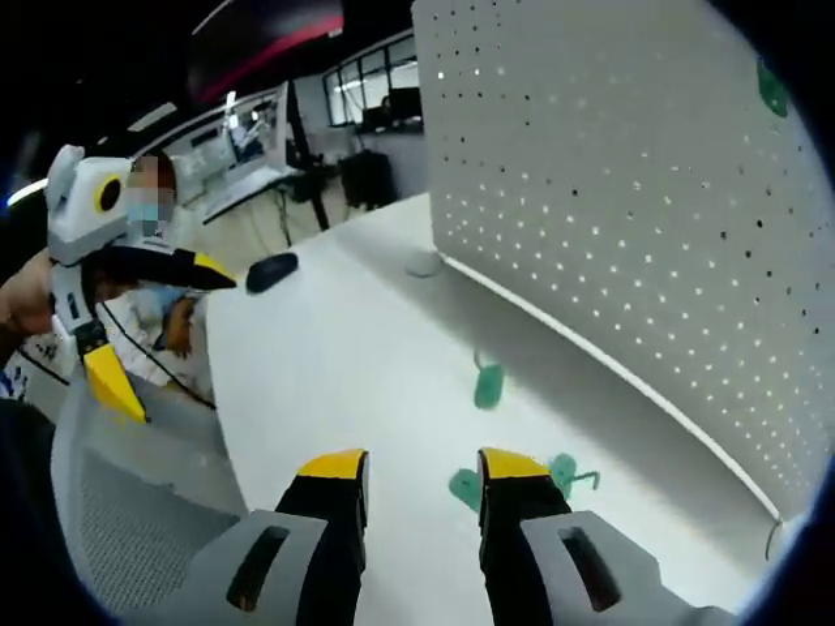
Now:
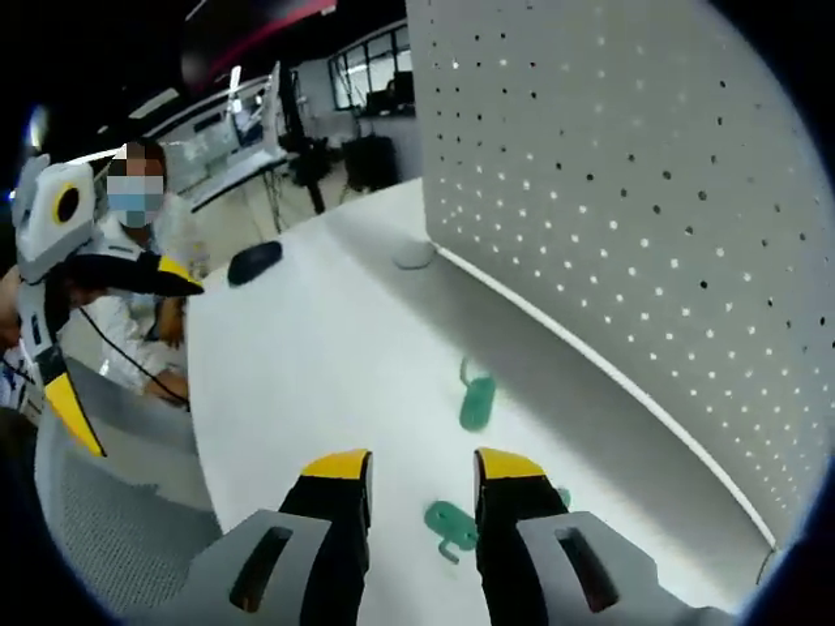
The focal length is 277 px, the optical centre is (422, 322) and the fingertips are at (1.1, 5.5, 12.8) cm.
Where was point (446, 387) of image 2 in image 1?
[460, 376]
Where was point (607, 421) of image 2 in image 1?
[605, 402]
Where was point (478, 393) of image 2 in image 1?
[489, 378]
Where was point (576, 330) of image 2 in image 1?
[571, 325]
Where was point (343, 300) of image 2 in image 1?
[361, 306]
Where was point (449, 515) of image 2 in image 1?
[472, 482]
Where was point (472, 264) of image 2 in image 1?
[478, 271]
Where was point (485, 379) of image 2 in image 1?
[495, 366]
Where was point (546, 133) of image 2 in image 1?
[545, 144]
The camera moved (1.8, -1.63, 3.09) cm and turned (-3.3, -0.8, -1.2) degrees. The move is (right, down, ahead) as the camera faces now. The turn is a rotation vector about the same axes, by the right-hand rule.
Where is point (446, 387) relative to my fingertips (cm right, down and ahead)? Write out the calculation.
In image 1: (460, 376)
Lens distortion: small
Without the rotation = (460, 376) rotated by (3.3, 0.8, 1.2) degrees = (463, 361)
Shift in y = 361 - 387 = -26 px
Pixels from centre = 361 - 322 = 39 px
Depth = (focal length × move down - pixels from centre × move ahead) / shift = (277 × (-1.63) - 39 × 3.09) / (-26) = (-451.51 - 120.51) / (-26) = -572.02 / (-26) = 22.0 cm
Right of the camera ≈ 2.0 cm
Down from the camera ≈ 5.3 cm
Offset = (right, down, depth) - fingertips = (2.0, 5.3, 22.0) - (1.1, 5.5, 12.8) = (0.9, -0.2, 9.2) cm
Would closing now pinch that exact spot? no
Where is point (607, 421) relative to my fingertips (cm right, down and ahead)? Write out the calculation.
In image 1: (605, 402)
Lens distortion: too large to triangulate
Depth by eye ≈ 18.4 cm
Right of the camera ≈ 15.5 cm
Down from the camera ≈ 8.3 cm
Offset = (right, down, depth) - fingertips = (15.5, 8.3, 18.4) - (1.1, 5.5, 12.8) = (14.4, 2.8, 5.6) cm
Would closing now pinch that exact spot? no
